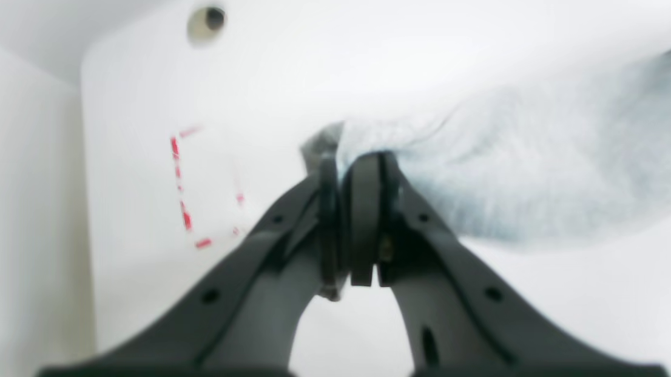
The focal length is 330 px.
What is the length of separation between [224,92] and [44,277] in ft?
1.256

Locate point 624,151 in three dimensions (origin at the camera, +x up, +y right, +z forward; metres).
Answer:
(0.031, 0.242, 0.259)

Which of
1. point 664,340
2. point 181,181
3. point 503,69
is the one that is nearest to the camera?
point 664,340

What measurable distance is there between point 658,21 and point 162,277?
2.078 feet

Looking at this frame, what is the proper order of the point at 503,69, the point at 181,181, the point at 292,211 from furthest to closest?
the point at 181,181 → the point at 503,69 → the point at 292,211

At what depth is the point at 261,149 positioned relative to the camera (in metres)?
0.446

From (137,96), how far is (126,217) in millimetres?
211

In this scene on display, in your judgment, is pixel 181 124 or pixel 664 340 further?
pixel 181 124

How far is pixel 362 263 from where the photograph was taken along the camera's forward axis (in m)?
0.098

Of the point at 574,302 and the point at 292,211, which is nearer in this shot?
the point at 292,211

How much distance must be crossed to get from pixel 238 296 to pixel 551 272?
307mm

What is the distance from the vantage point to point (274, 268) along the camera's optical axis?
2.97 inches

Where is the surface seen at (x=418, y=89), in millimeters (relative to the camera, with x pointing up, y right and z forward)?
(115, 97, 376)

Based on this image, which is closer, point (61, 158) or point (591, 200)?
point (591, 200)

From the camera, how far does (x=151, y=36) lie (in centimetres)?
58.0

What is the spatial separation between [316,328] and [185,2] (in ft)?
1.798

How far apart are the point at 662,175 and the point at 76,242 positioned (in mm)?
752

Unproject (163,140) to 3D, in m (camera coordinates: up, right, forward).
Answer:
(0.074, -0.265, 0.526)

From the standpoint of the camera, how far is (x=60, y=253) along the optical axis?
53.5 centimetres

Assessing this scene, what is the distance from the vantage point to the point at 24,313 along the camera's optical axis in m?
0.478

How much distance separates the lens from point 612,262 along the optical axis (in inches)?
10.43

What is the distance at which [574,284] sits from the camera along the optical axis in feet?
0.894

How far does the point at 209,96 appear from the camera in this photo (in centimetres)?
51.0
